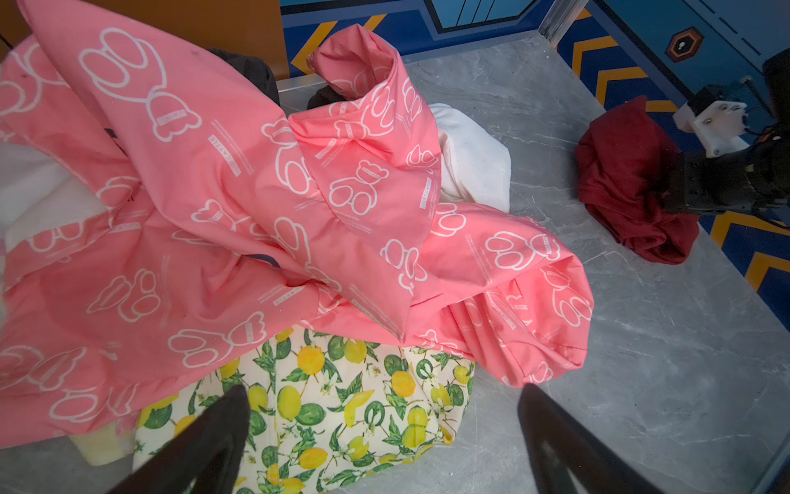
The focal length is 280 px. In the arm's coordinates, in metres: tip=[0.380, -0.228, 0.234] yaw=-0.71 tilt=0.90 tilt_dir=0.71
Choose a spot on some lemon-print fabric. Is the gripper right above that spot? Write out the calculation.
Lemon-print fabric: pixel (355, 405)
Going straight down, the gripper lands at: (351, 386)
Offset right in the image: about 0.005 m
Offset up in the image: about -0.015 m
Image right, in the arm's axes = (cos(yaw), sin(yaw)) = (cos(-0.71), sin(-0.71)) = (0.758, -0.652)
Image up, in the arm's axes = (-sin(yaw), cos(yaw)) = (0.652, 0.758)
Move = offset right * image right + offset up * image up = 0.005 * (0.758, -0.652) + (-0.015) * (0.652, 0.758) = (-0.006, -0.015) m
Target = tip + move = (0.380, -0.228) + (-0.006, -0.015) = (0.374, -0.243) m
Length of the move = sqrt((-0.006)^2 + (-0.015)^2) = 0.016 m
Lined up (within 0.02 m)? 0.016 < 0.02, so yes
